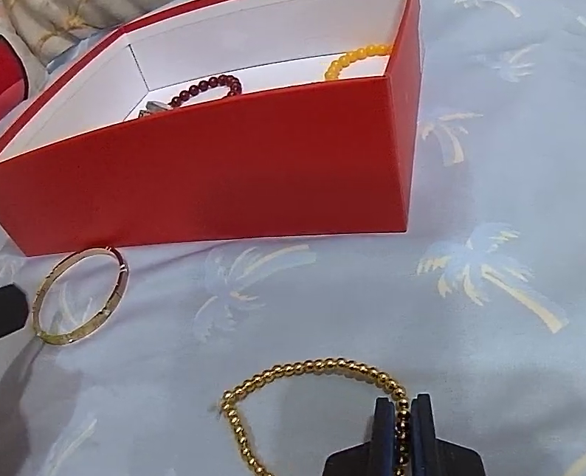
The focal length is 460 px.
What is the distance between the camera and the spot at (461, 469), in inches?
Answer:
3.1 in
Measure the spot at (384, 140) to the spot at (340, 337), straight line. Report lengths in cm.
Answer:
6.5 cm
